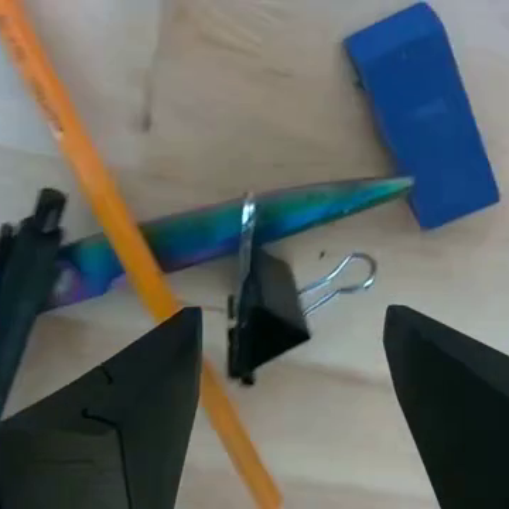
Q: If the photo were a map with north at the top, would the small black binder clip near 265,318 be south of the blue block near 423,115?
A: Yes
Q: Which way should I push the orange pencil near 115,242 to get it closer to the black pen near 14,311: left or right, from the camera's view?
A: Left
Q: Nudge the black pen near 14,311 a little leftward in the picture: are the blue block near 423,115 and the black pen near 14,311 then closer together or further apart?
A: Further apart
Q: If this photo were rotated a quarter turn counterclockwise, would the orange pencil near 115,242 end up below or above the small black binder clip near 265,318?
A: Below
Q: If this image were projected onto a thin translucent screen, which side of the blue block near 423,115 would the small black binder clip near 265,318 seem to be on, right or left, to someone standing beside the projector?
A: Left
